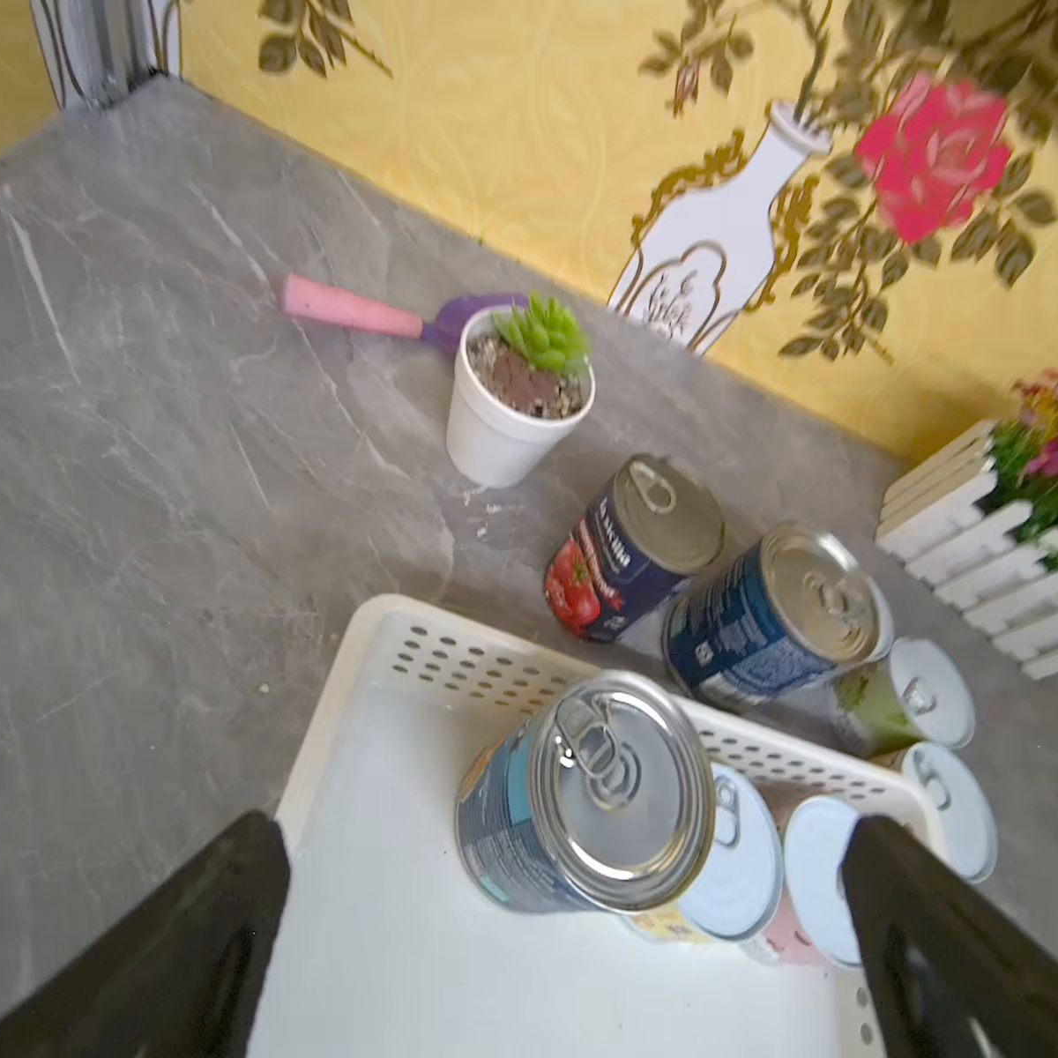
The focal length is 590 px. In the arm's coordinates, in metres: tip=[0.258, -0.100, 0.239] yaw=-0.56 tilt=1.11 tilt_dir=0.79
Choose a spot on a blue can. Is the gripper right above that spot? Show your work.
Blue can: pixel (585, 795)
Where the gripper would land: (356, 911)
Gap right in the image: about 0.069 m
Gap up in the image: about 0.034 m
Image right, in the arm's axes = (cos(yaw), sin(yaw)) = (cos(-0.56), sin(-0.56)) = (0.847, -0.531)
Image up, in the arm's axes = (-sin(yaw), cos(yaw)) = (0.531, 0.847)
Move = gap right * image right + gap up * image up = 0.069 * (0.847, -0.531) + 0.034 * (0.531, 0.847) = (0.076, -0.008) m
Goal = tip + move = (0.258, -0.100) + (0.076, -0.008) = (0.334, -0.108) m
Length of the move = sqrt(0.076^2 + (-0.008)^2) = 0.076 m
Lined up (within 0.02 m)? 0.076 >= 0.02, so no
